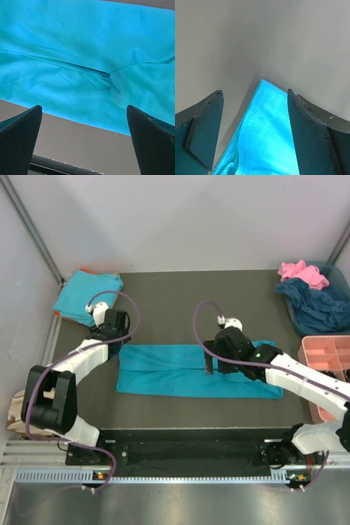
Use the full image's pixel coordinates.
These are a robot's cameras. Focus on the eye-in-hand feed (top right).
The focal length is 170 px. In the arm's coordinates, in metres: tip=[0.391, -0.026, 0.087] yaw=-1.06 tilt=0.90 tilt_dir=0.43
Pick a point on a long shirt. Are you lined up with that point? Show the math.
Long shirt: pixel (268, 140)
Spot straight below the gripper: (249, 88)
Offset right in the picture ≈ 0.023 m
Offset up in the picture ≈ -0.066 m
Picture right, in the arm's axes = (cos(yaw), sin(yaw)) = (cos(-1.06), sin(-1.06)) = (0.489, -0.872)
Picture up, in the arm's axes = (-sin(yaw), cos(yaw)) = (0.872, 0.489)
Move = offset right × picture right + offset up × picture up = 0.023 × (0.489, -0.872) + (-0.066) × (0.872, 0.489) = (-0.046, -0.052) m
Target = tip + move = (0.391, -0.026) + (-0.046, -0.052) = (0.345, -0.078) m
Length of the move = √((-0.046)² + (-0.052)²) = 0.069 m
Lined up (within 0.02 m)? 0.069 ≥ 0.02, so no
